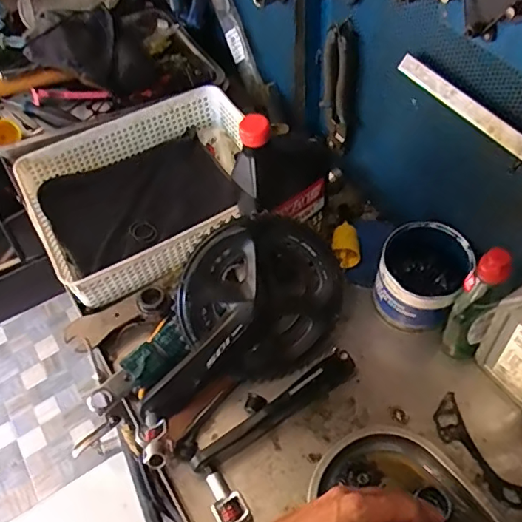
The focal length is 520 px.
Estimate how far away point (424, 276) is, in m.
0.586
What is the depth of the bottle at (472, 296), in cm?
57.3
